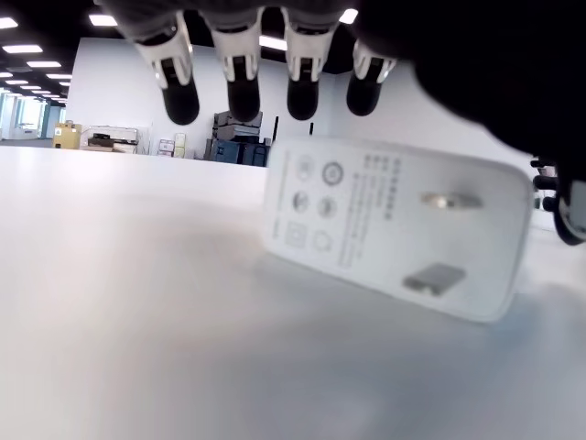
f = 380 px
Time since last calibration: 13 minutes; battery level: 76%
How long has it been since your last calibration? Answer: It has been 13 minutes since my last calibration.
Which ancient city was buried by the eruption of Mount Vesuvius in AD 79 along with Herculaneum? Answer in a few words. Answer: Pompeii, in Italy
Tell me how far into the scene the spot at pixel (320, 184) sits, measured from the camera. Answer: 0.072 meters
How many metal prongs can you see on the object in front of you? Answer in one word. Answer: Two
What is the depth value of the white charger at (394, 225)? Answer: 0.062 meters
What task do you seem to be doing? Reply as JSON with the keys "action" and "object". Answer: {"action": "reaching for or handling", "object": "white plug charger"}
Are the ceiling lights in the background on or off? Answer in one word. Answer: On
